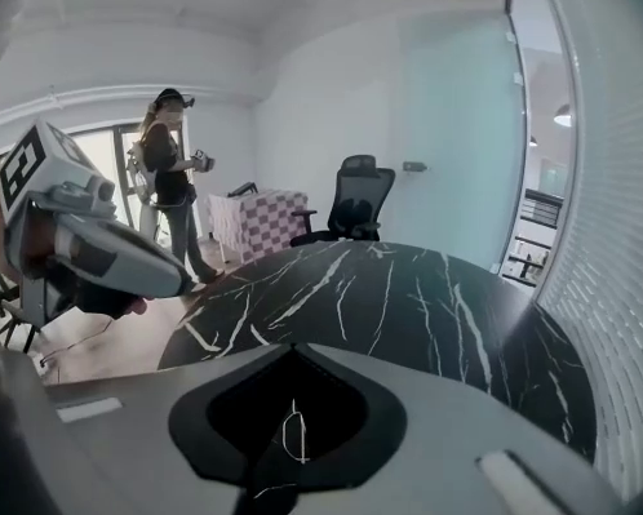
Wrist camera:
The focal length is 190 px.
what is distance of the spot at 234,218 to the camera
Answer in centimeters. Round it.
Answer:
138 centimeters
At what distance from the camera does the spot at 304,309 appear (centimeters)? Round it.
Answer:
36 centimeters
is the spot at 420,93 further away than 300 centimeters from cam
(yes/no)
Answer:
no
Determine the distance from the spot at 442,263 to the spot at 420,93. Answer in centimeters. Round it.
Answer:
157 centimeters
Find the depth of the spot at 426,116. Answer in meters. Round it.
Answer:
1.27 meters
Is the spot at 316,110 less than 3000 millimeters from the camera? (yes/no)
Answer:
yes
